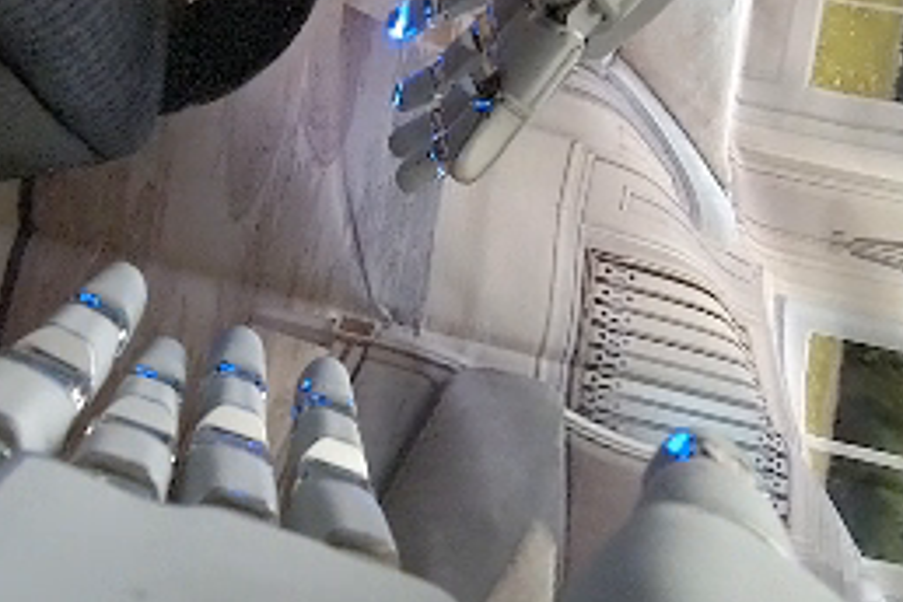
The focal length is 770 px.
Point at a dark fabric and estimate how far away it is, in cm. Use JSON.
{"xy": [481, 477], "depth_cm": 48.4}
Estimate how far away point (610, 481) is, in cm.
50.3
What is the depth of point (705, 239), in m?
0.579
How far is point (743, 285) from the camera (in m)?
0.616
